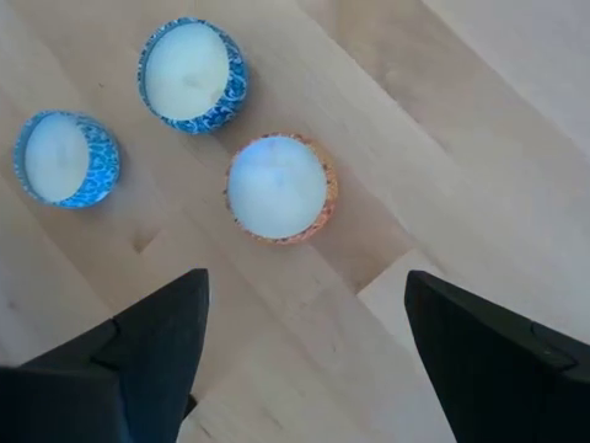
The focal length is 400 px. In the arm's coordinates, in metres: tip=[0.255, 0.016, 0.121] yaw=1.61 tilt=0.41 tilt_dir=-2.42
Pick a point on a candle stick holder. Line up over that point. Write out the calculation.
Candle stick holder: at (180, 74)
Going straight down, the gripper lands at: (352, 241)
Offset right in the image ≈ -0.096 m
Offset up in the image ≈ 0.097 m
Image right, in the arm's axes = (cos(yaw), sin(yaw)) = (cos(1.61), sin(1.61)) = (-0.039, 0.999)
Image up, in the arm's axes = (-sin(yaw), cos(yaw)) = (-0.999, -0.039)
Move = offset right × image right + offset up × image up = -0.096 × (-0.039, 0.999) + 0.097 × (-0.999, -0.039) = (-0.093, -0.100) m
New position = tip + move = (0.255, 0.016) + (-0.093, -0.100) = (0.162, -0.084) m
Length of the move = √((-0.093)² + (-0.100)²) = 0.137 m
Lined up already (within 0.02 m)? 0.137 ≥ 0.02, so no
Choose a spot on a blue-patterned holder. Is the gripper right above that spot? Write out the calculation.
Blue-patterned holder: at (204, 123)
Going straight down, the gripper lands at: (352, 241)
Offset right in the image ≈ -0.081 m
Offset up in the image ≈ 0.067 m
Image right, in the arm's axes = (cos(yaw), sin(yaw)) = (cos(1.61), sin(1.61)) = (-0.039, 0.999)
Image up, in the arm's axes = (-sin(yaw), cos(yaw)) = (-0.999, -0.039)
Move = offset right × image right + offset up × image up = -0.081 × (-0.039, 0.999) + 0.067 × (-0.999, -0.039) = (-0.064, -0.084) m
New position = tip + move = (0.255, 0.016) + (-0.064, -0.084) = (0.191, -0.068) m
Length of the move = √((-0.064)² + (-0.084)²) = 0.106 m
Lined up (within 0.02 m)? 0.106 ≥ 0.02, so no
